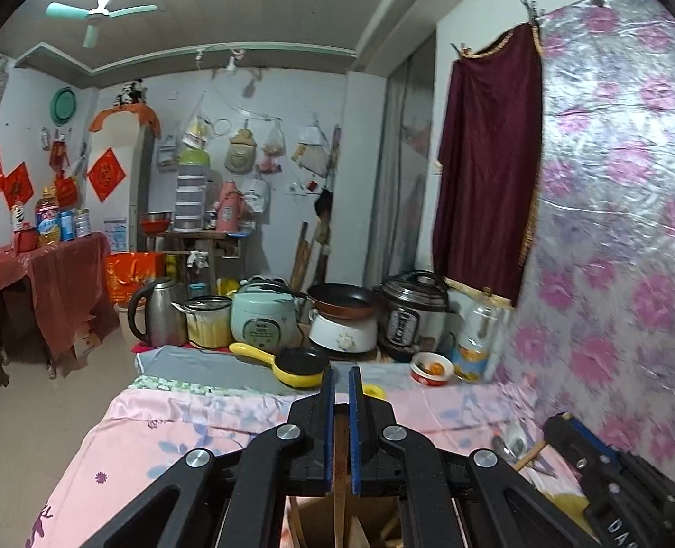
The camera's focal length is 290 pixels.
[INFO] farther from camera (pixel (118, 236) vs pixel (426, 330)): Pixel (118, 236).
[INFO] d(pixel (118, 236), pixel (531, 225)): 252.7 cm.
[INFO] d(pixel (426, 330), pixel (372, 511)): 75.0 cm.
[INFO] lens-to-pixel (372, 511) distance: 23.9 cm.
